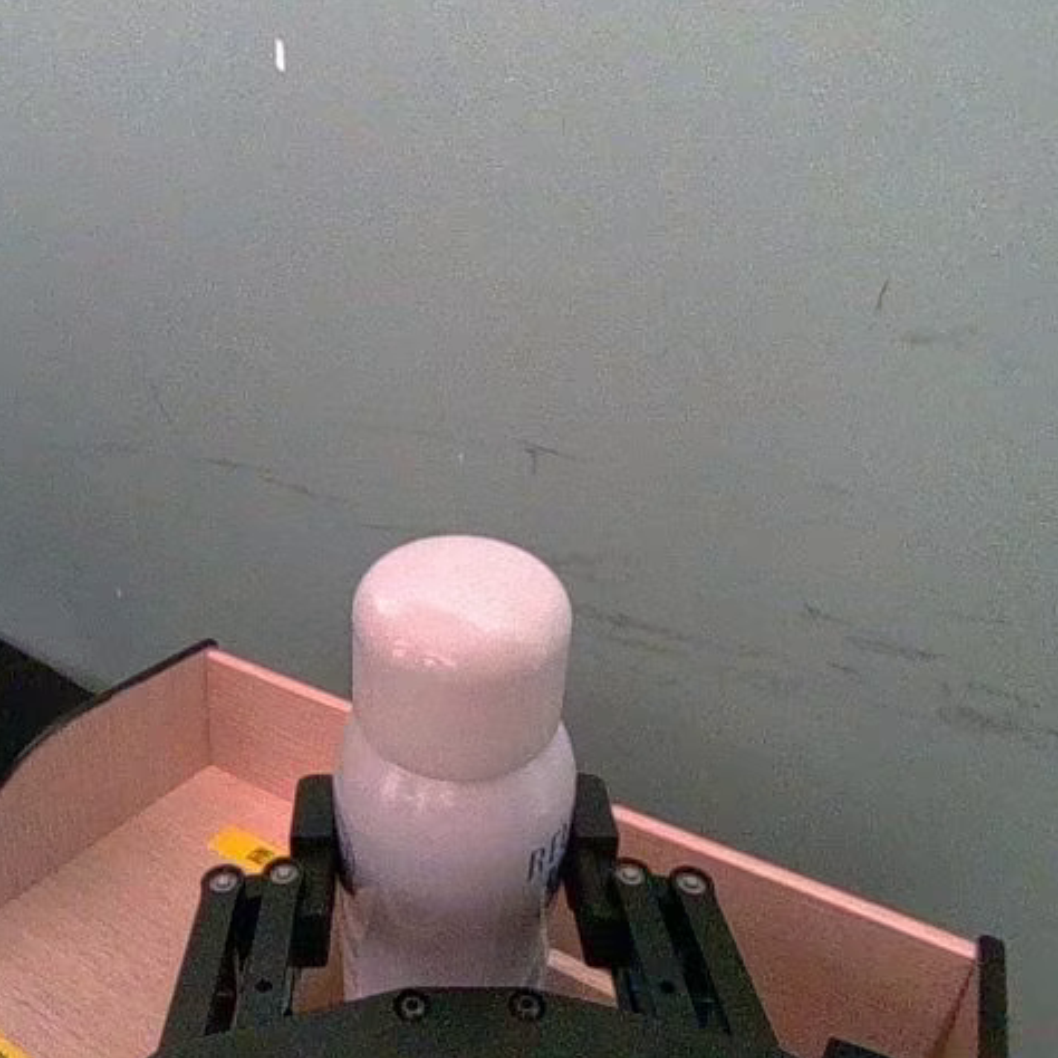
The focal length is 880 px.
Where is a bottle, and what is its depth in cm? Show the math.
Position in the image: (456, 753)
Opposite edges: (337, 768), (571, 764)
Size in the image = sqrt((571 - 337)^2 + (768 - 764)^2) = 234 px
Real size: about 3.7 cm
Distance = focal length * real size / size in the image = 880 * 3.7 / 234 = 13.9 cm
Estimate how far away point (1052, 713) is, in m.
0.257
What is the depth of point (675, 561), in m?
0.314
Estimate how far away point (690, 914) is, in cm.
13.1
